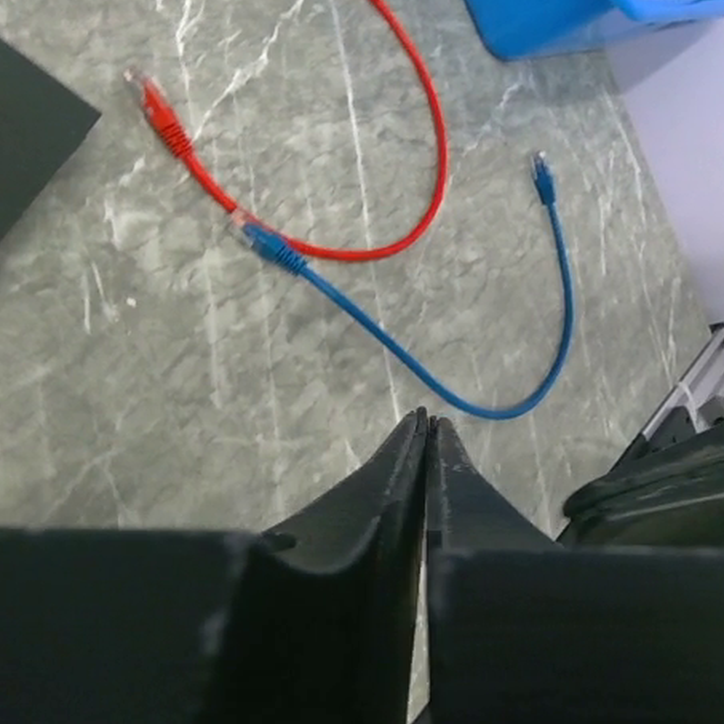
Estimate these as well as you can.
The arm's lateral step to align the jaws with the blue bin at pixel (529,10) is 59 mm right.
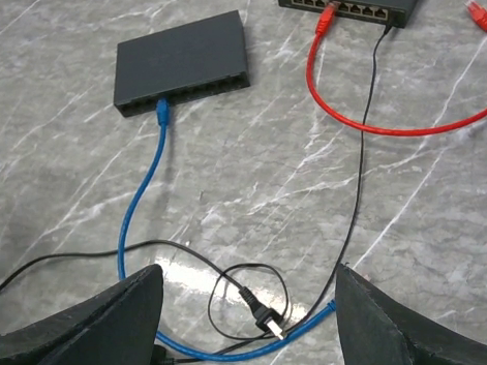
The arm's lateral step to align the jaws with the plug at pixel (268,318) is 11 mm right.
